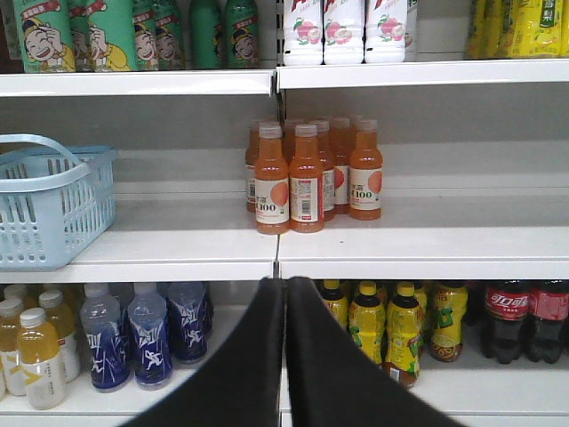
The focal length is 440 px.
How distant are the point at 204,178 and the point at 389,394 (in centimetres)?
98.0

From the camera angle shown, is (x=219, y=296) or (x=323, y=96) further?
(x=219, y=296)

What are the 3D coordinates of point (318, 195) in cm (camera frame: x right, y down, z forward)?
(6.6, -0.9, 80.0)

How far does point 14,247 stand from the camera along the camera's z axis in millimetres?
670

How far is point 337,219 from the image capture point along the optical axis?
88.2cm

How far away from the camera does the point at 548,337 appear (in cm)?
87.1

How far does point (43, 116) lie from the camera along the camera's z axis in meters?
1.00

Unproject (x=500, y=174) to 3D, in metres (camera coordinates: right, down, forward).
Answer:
(0.491, -0.058, 0.995)

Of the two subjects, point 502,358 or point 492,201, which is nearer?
point 502,358

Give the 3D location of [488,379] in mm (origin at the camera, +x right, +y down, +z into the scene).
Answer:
(397, 344, 854)

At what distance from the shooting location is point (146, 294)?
823 mm

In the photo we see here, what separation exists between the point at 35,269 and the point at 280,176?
1.380 ft

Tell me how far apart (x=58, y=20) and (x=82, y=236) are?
1.100 ft

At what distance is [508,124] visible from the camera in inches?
37.90

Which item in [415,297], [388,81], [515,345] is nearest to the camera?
[388,81]

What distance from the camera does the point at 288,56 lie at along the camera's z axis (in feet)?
2.28

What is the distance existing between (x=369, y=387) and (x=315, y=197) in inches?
28.70

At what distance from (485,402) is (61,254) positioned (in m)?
0.77

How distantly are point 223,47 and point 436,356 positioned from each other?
762mm

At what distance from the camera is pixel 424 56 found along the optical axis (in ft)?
3.01

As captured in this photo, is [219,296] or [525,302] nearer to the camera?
[525,302]

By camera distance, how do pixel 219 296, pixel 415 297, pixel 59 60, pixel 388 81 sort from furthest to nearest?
1. pixel 219 296
2. pixel 415 297
3. pixel 59 60
4. pixel 388 81

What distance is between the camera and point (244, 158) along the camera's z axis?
1011 mm
